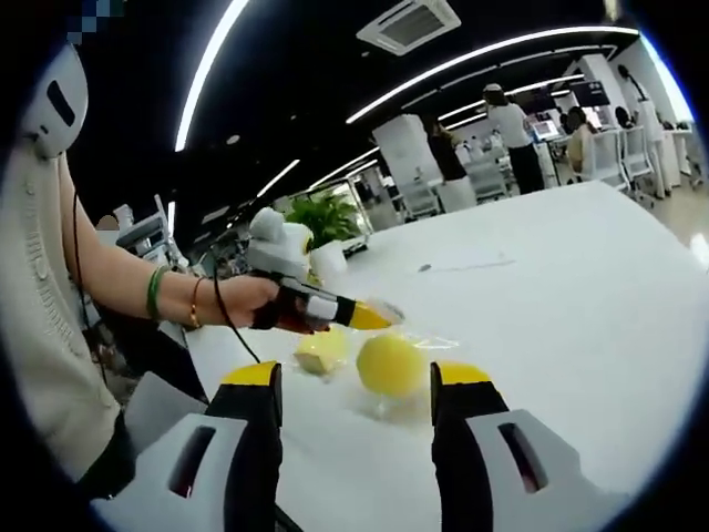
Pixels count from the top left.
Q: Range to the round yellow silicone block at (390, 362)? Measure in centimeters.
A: about 24.9 cm
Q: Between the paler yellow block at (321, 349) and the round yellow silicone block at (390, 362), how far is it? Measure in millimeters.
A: about 170 mm
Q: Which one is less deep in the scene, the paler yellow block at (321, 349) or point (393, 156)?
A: the paler yellow block at (321, 349)
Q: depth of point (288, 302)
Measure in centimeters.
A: about 25.0 cm
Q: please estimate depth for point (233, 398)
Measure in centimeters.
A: about 7.1 cm
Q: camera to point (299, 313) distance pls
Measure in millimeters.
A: about 262 mm
